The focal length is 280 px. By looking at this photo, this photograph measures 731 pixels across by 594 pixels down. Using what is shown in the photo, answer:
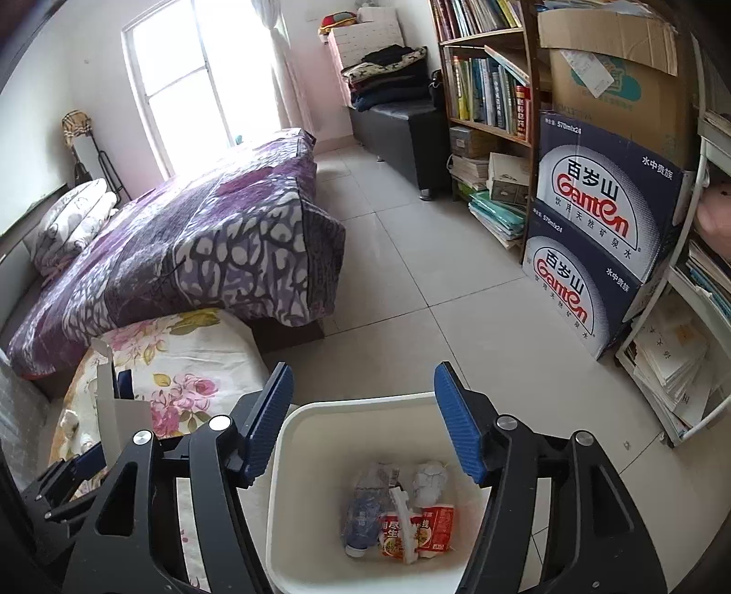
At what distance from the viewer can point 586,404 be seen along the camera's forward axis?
0.430m

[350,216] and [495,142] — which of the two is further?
[350,216]

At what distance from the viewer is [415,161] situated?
100.4 cm

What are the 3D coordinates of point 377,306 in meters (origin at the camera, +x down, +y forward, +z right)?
(0.022, 0.757, 0.032)

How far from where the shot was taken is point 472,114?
2.503 feet

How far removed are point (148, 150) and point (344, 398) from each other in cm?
275.8

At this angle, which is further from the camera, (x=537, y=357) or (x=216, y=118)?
(x=216, y=118)

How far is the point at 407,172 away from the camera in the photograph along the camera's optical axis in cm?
115.1

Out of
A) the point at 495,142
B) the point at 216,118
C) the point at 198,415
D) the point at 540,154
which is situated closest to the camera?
the point at 198,415

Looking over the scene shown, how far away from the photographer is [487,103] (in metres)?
0.678

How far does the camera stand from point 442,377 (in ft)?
0.346

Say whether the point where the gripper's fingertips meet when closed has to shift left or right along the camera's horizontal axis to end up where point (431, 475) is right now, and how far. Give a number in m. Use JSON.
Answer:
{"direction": "right", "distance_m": 0.104}

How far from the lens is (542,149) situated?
49.2 cm

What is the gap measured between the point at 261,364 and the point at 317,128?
2256 mm

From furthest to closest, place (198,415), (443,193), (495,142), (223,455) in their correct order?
(443,193), (495,142), (198,415), (223,455)

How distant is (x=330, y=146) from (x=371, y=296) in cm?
190.8

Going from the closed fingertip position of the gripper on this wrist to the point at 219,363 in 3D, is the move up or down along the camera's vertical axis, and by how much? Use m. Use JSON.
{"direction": "down", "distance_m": 0.064}

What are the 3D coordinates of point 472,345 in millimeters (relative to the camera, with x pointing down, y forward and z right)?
(108, 611, 245)

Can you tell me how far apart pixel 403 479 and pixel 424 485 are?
4.1cm

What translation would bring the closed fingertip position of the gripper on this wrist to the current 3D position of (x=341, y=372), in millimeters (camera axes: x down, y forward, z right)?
(132, 496, -56)

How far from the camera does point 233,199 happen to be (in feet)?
1.919

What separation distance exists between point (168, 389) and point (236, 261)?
261 millimetres

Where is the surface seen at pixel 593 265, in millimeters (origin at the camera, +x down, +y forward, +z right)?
(-69, 446, 479)

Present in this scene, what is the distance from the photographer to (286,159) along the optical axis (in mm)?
765

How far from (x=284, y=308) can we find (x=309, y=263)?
0.320 ft

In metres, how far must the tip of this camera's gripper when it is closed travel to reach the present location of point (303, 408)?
0.191
